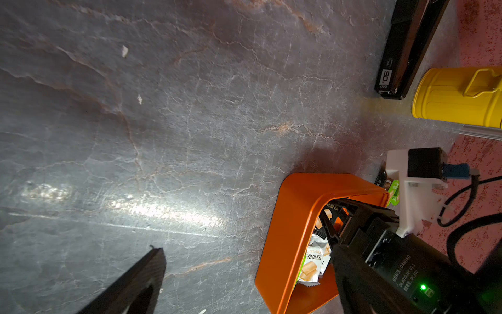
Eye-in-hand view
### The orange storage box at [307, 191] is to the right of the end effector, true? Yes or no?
yes

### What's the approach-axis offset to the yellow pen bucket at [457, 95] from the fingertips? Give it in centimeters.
24.2 cm

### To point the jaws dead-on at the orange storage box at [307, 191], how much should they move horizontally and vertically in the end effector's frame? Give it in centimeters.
6.7 cm to the right and 3.8 cm down

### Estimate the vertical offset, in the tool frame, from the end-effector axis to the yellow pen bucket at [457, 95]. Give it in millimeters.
40 mm up

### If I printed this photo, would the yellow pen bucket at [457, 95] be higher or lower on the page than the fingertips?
higher

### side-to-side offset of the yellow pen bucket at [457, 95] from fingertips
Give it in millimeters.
349 mm to the right

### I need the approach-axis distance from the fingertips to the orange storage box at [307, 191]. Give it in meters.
0.102 m

